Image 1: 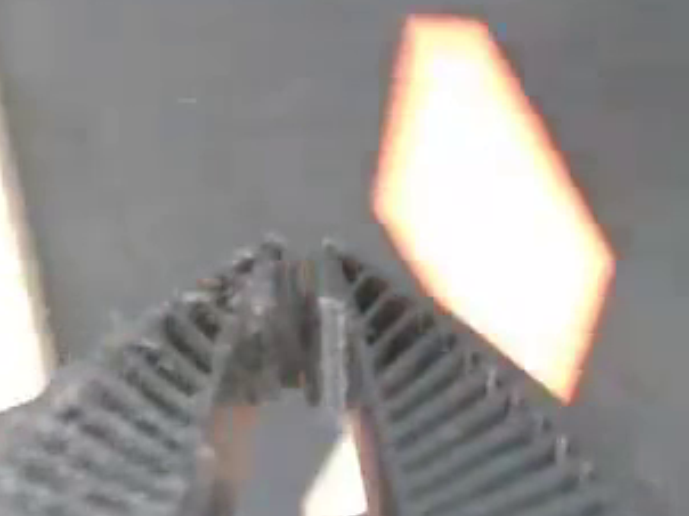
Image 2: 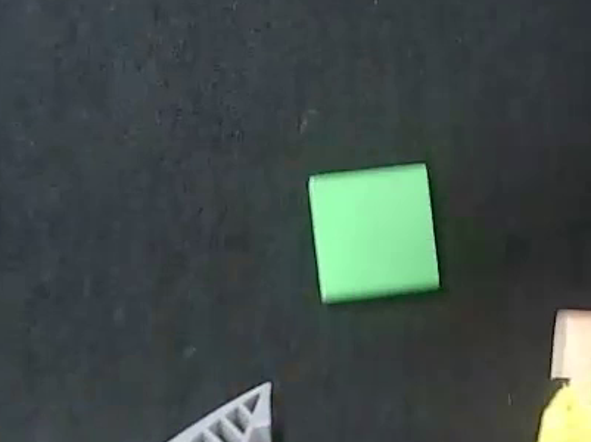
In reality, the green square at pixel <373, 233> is 0.04 meters wide.
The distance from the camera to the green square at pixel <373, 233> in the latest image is 0.19 meters.
